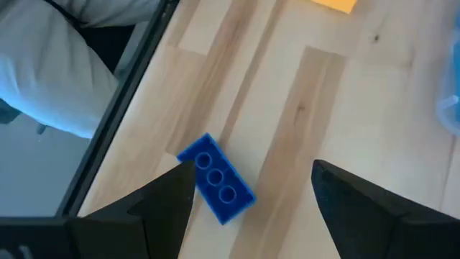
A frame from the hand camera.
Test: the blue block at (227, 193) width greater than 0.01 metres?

Yes.

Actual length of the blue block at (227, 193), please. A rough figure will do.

It's 0.06 metres long.

